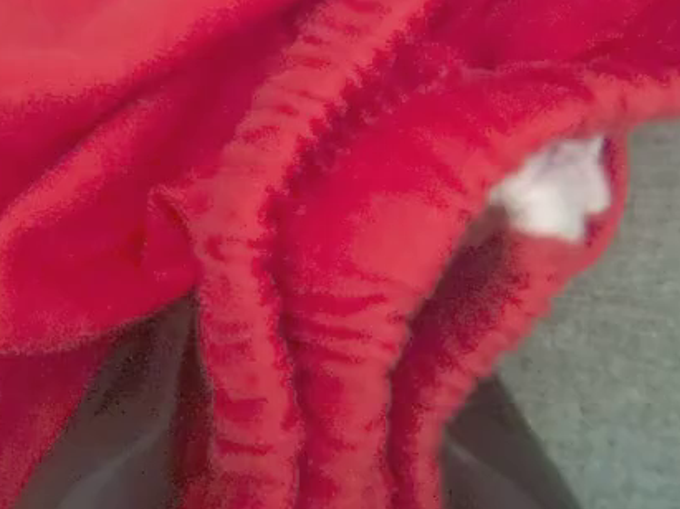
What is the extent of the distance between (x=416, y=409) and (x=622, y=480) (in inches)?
1.03

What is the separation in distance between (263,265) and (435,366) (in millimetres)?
21

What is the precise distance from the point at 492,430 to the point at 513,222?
0.071ft

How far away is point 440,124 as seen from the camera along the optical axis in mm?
85

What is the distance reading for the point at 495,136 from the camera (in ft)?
0.268

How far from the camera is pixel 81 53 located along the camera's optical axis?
9.2cm

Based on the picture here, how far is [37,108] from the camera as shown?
0.310 feet

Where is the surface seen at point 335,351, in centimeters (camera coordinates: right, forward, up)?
(0.0, 8.3, -1.0)

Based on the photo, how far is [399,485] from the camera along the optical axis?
86 mm

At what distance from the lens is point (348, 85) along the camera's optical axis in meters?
0.087

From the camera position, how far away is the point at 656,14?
0.094 m

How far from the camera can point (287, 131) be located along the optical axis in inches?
3.36

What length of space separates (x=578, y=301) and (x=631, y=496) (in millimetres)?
22

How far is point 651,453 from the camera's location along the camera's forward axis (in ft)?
0.309

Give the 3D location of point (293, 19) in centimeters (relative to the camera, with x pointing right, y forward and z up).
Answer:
(-0.5, 9.5, 2.8)

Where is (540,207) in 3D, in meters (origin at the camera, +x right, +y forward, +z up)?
(0.021, 0.088, 0.005)

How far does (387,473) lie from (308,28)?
0.159 ft
